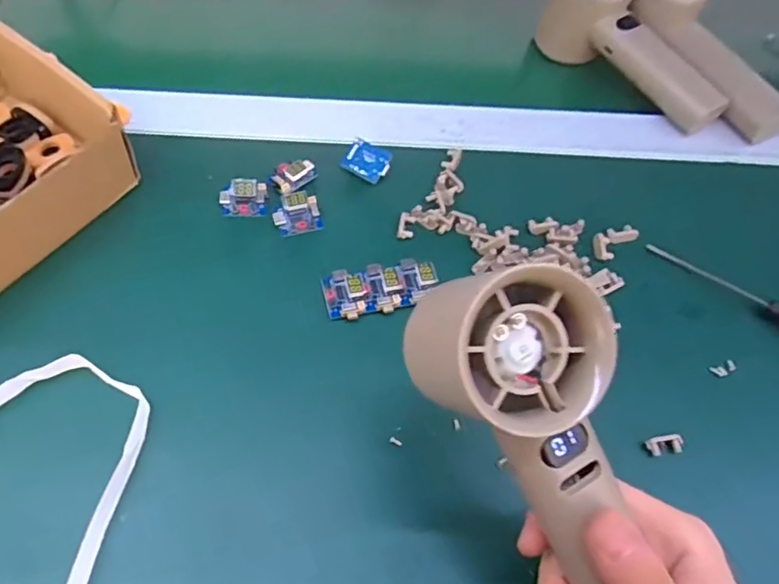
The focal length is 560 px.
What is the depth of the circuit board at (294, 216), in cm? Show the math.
Opposite edges: (272, 219), (319, 208)
Real size: about 3.1 cm
Size in pixels = sqrt((319 - 272)^2 + (219 - 208)^2) = 48 px
Distance = focal length * real size / size in pixels = 560 * 3.1 / 48 = 36.2 cm
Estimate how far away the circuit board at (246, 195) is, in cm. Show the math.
Opposite edges: (218, 197), (268, 197)
Real size: about 3.3 cm
Size in pixels = 268 - 218 = 50 px
Distance = focal length * real size / size in pixels = 560 * 3.3 / 50 = 37.0 cm
